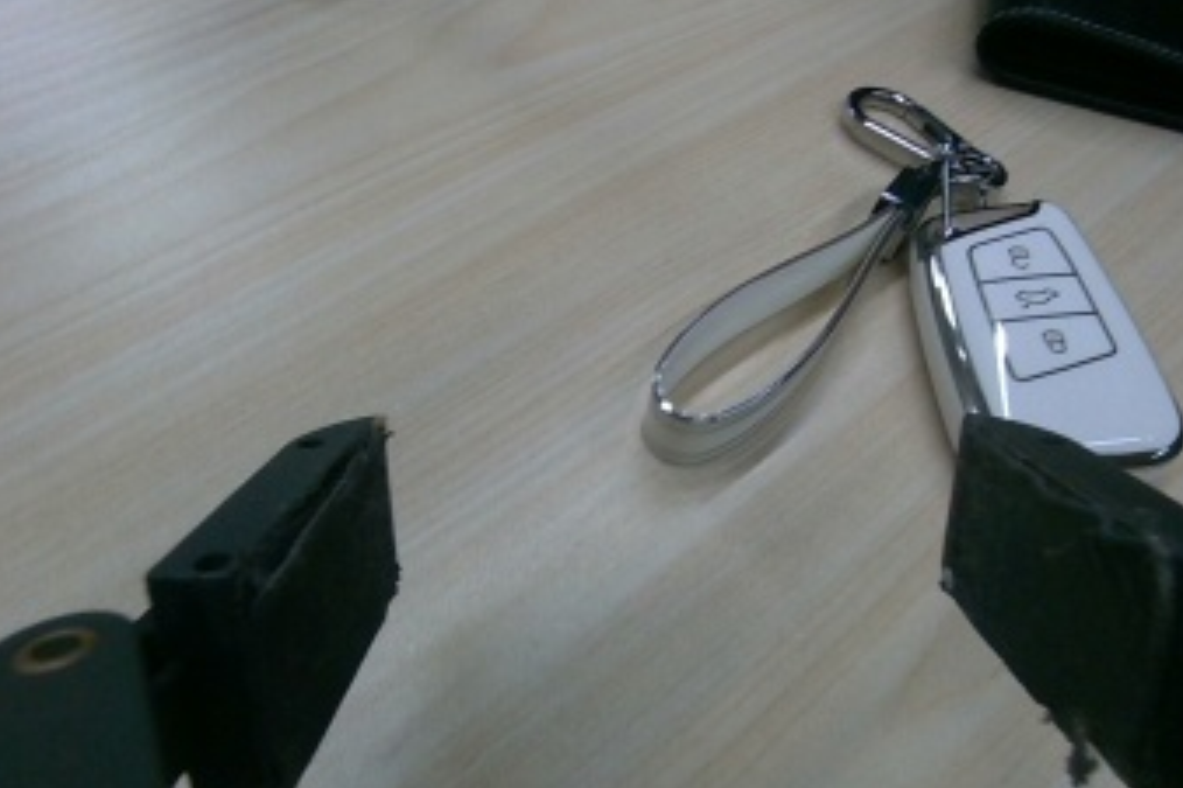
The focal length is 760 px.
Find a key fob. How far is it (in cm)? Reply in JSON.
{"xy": [1030, 341], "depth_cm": 14.7}
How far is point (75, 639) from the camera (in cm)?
6.2
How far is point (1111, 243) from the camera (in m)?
0.181
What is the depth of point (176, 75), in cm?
19.8
